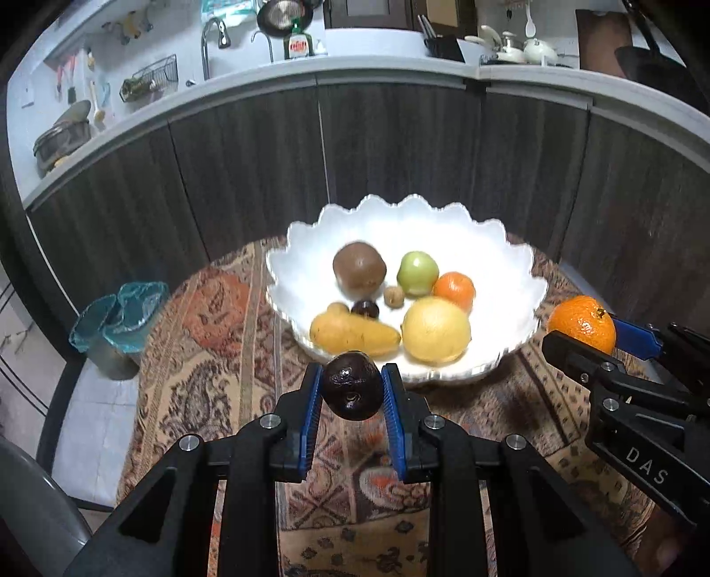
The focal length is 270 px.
<question>Is point (x=349, y=105) farther from the camera than point (x=412, y=462), or is it the other way around?</question>
<answer>point (x=349, y=105)</answer>
<question>What depth does the camera see point (x=476, y=115) at?</question>
<answer>0.573 metres</answer>
<question>How far off is point (x=393, y=378) from whoever took this picture?</question>
<answer>0.105 metres</answer>
<question>Which object, point (x=238, y=131) or point (x=332, y=226), has more distance to the camera?</question>
<answer>point (x=238, y=131)</answer>
